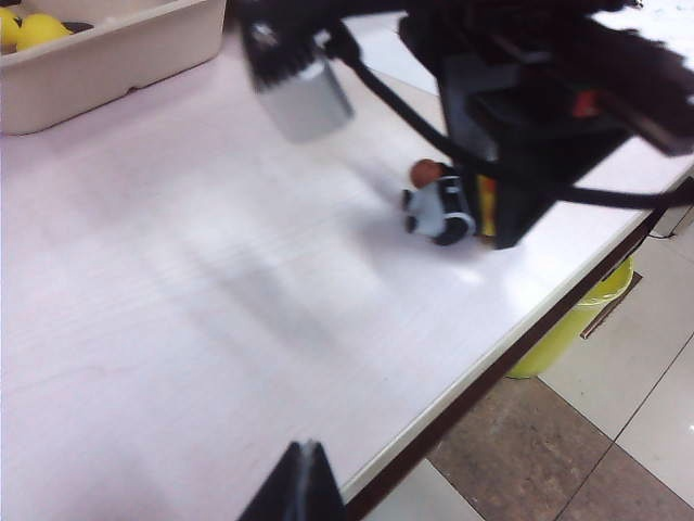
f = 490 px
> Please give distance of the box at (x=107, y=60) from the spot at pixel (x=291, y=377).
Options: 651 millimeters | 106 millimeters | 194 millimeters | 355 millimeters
194 millimeters
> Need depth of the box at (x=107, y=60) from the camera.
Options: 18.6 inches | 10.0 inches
10.0 inches
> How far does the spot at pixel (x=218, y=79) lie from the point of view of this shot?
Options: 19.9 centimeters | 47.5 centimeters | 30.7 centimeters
30.7 centimeters
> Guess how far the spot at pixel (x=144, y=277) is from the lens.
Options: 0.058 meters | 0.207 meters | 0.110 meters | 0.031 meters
0.207 meters
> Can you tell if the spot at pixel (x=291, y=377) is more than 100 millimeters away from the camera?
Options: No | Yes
Yes
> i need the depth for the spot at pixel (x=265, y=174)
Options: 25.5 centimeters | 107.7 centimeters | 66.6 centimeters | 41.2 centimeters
25.5 centimeters
